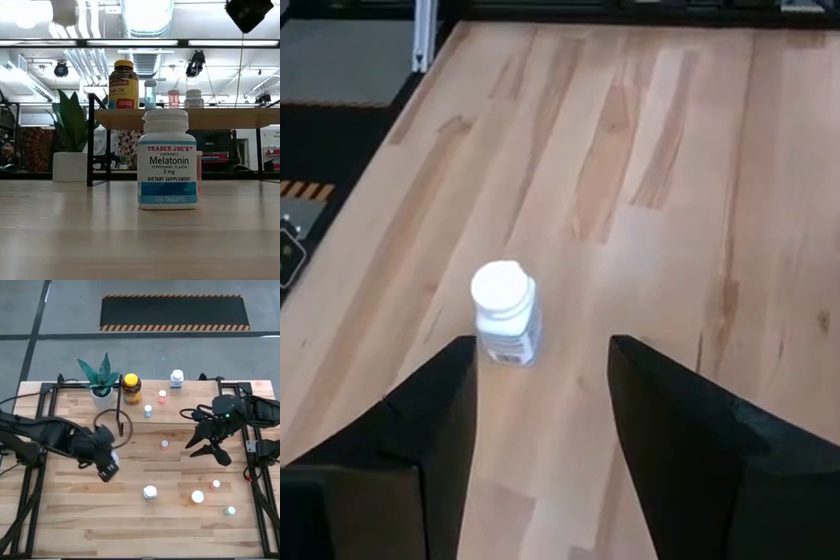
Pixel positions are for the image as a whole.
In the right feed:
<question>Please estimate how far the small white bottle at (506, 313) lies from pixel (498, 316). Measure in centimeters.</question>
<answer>0.6</answer>
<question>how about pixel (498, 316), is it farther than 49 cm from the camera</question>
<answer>no</answer>
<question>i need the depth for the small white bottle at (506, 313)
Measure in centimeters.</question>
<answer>33.5</answer>
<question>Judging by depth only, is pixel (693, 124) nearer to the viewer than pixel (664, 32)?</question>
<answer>yes</answer>
